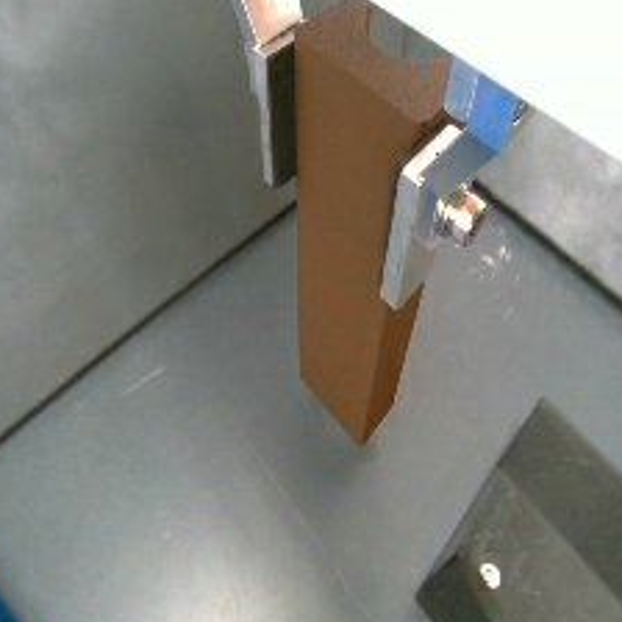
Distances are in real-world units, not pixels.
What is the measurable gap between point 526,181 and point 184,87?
0.266 metres

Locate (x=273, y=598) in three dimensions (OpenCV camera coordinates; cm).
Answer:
(-2.0, 11.4, 23.0)

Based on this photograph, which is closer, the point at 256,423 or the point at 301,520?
the point at 301,520

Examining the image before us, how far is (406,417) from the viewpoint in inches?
10.95

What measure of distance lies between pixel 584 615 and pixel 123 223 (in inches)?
12.43

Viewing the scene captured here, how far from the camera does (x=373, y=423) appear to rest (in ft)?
0.761

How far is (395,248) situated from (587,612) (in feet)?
0.662

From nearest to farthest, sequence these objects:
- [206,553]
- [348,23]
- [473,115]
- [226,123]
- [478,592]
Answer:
[473,115] < [348,23] < [478,592] < [206,553] < [226,123]

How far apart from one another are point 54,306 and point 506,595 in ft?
0.942

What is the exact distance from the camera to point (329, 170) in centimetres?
15.1

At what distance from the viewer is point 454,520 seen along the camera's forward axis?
0.822 feet

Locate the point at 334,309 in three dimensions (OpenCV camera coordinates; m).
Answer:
(0.010, 0.000, 0.193)

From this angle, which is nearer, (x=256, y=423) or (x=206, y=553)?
(x=206, y=553)

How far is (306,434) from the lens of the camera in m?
0.271

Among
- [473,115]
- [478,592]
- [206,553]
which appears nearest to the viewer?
[473,115]

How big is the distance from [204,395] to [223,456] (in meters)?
0.034

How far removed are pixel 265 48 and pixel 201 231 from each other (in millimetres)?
189

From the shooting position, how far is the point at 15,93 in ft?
0.813

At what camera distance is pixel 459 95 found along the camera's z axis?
0.320ft

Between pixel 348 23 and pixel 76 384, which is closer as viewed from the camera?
pixel 348 23

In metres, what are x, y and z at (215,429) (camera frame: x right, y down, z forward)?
(-0.059, 0.055, 0.271)

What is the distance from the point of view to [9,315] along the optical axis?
0.834 feet

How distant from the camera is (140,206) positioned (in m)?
0.287
